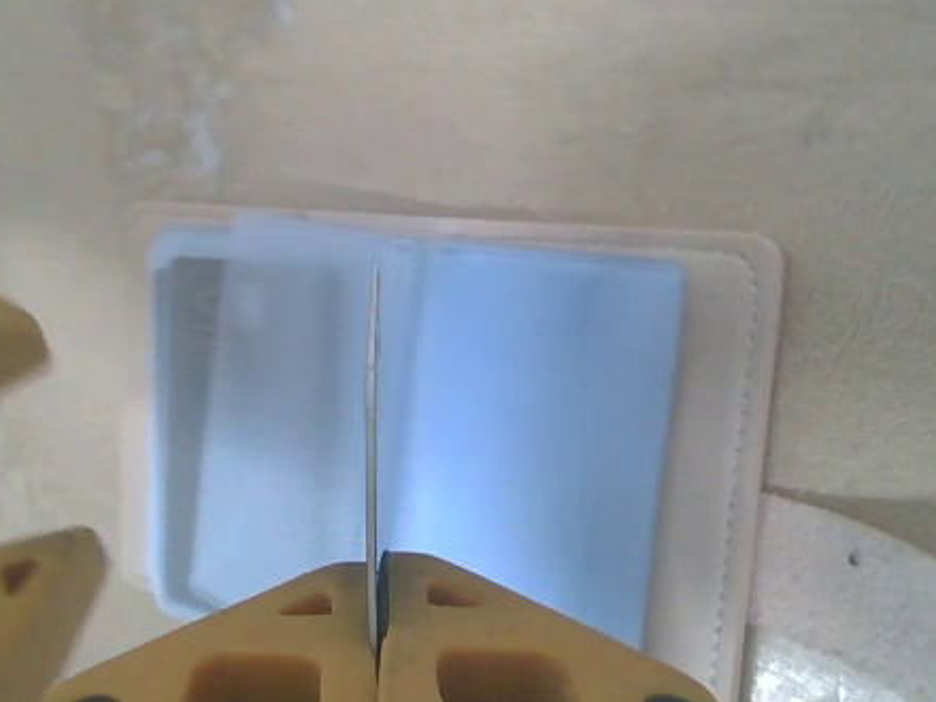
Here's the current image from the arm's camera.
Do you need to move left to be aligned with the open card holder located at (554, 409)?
No.
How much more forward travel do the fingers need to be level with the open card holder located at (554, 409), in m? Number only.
0.06
